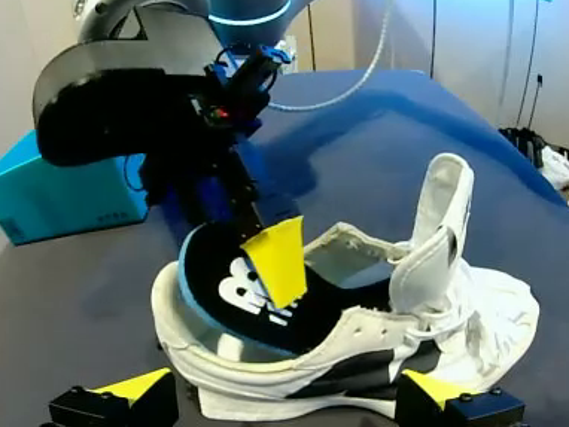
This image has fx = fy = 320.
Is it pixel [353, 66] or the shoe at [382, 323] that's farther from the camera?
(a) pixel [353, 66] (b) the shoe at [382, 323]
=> (a) pixel [353, 66]
